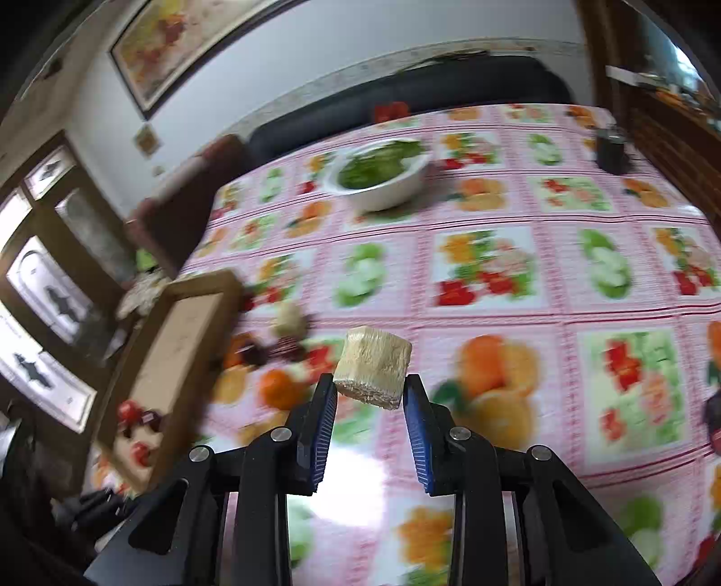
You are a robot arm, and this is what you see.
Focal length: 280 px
The camera's distance to the pale wrapped cylinder chunk at pixel x=372, y=368 comes out to one hundred twelve millimetres.
Straight-line distance, the pale wrapped cylinder chunk at pixel x=372, y=368 to the spot at pixel x=526, y=309: one hundred fifty-one millimetres.
The spot at pixel x=362, y=240 has a depth from the camera of three hundred twenty millimetres.
From where the picture was taken, the spot at pixel x=145, y=227 is about nine hundred seventy-seven millimetres away.
Of the spot at pixel x=563, y=370 and the spot at pixel x=310, y=89, the lower depth value goes to the spot at pixel x=563, y=370.
Of the spot at pixel x=257, y=237 and the spot at pixel x=526, y=309, the one in front from the camera's view is the spot at pixel x=526, y=309.
